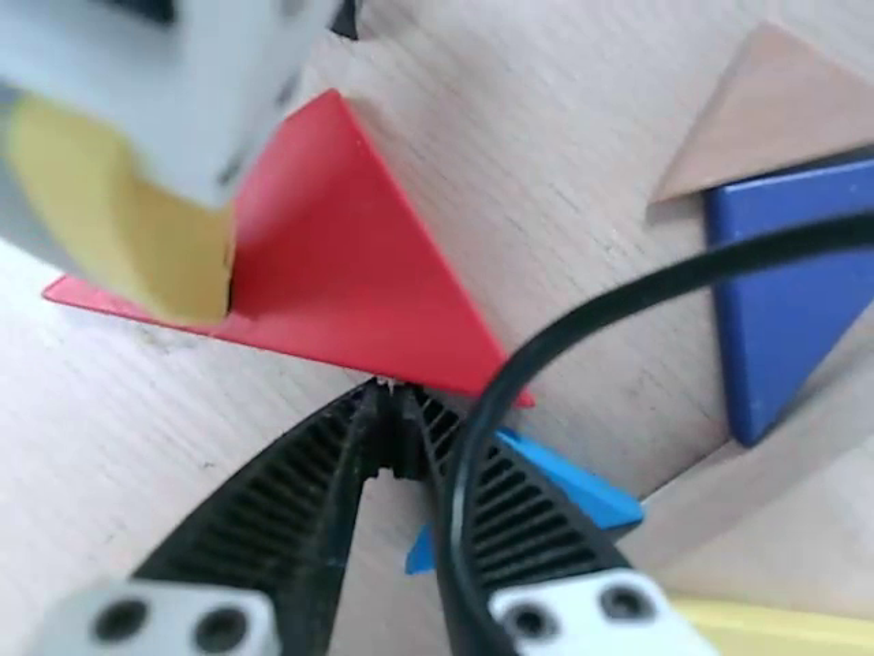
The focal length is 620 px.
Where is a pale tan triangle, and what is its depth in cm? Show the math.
Position in the image: (764, 115)
Endpoints: (736, 56), (769, 170)
Size in the image = √((769 − 736)² + (170 − 56)²) = 119 px
True size ≈ 2.2 cm
Depth = focal length × true size ÷ size in the image = 620 × 2.2 ÷ 119 = 11.5 cm
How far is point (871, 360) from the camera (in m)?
0.12
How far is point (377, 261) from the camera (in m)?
0.12
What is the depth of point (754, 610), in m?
0.13
